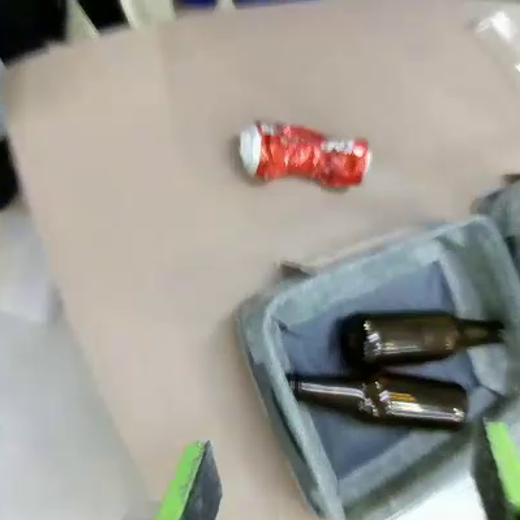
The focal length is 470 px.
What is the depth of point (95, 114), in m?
0.43
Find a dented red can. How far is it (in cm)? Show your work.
Position in the image: (305, 155)
Edge pixels: (300, 178), (306, 127)
Size in pixels = √((306 − 300)² + (178 − 127)²) = 51 px
Actual size ≈ 5.1 cm
Depth = focal length × actual size / size in pixels = 470 × 5.1 / 51 = 47.0 cm
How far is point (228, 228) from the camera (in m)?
0.45
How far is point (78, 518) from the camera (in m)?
1.17
